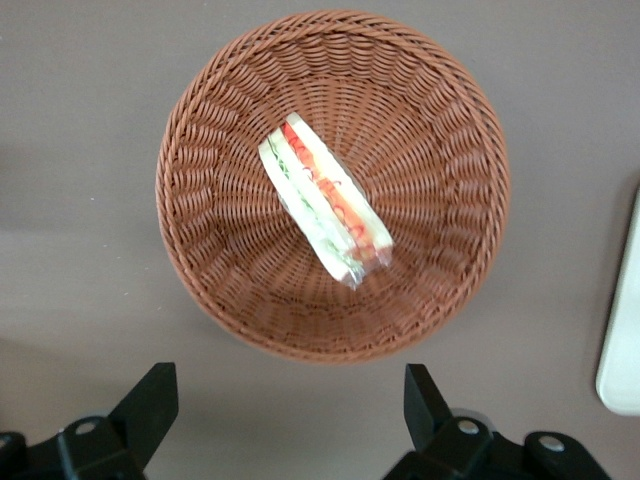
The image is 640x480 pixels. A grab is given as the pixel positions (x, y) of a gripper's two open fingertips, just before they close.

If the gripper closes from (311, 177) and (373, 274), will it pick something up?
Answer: No

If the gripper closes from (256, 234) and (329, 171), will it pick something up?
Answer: No

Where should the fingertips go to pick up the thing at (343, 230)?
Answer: [[300, 259], [384, 195]]

